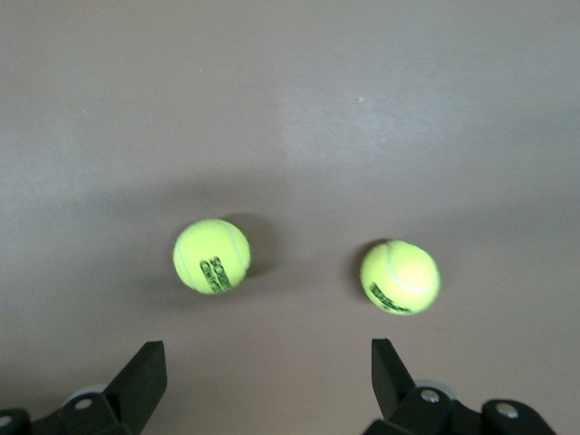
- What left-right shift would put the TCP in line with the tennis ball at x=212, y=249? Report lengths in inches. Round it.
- Around 2in left.
